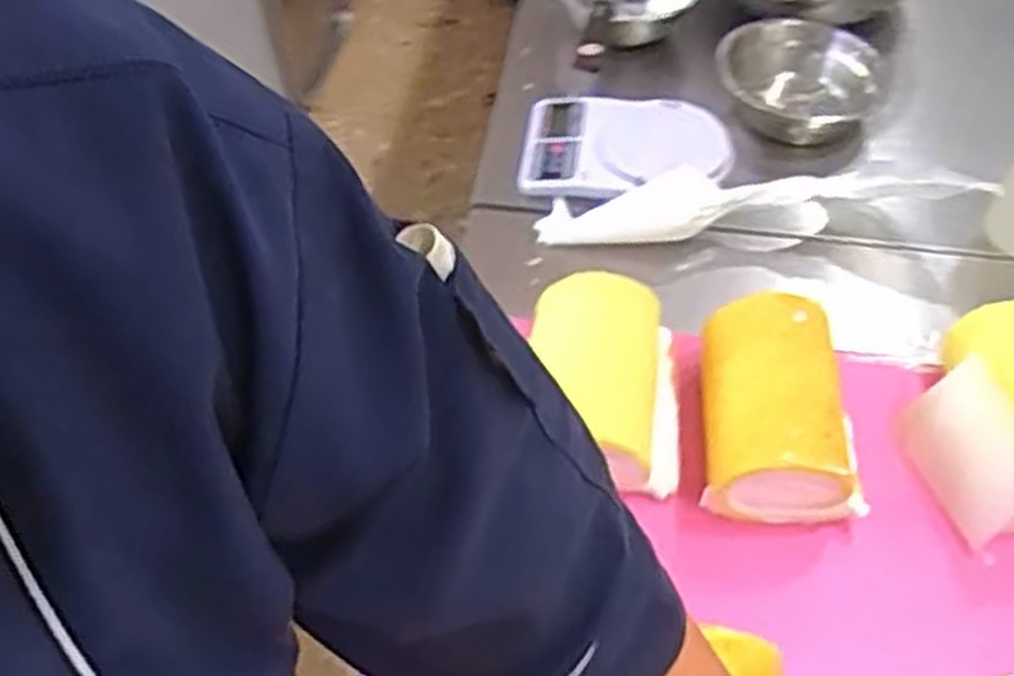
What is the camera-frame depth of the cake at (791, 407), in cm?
73.9
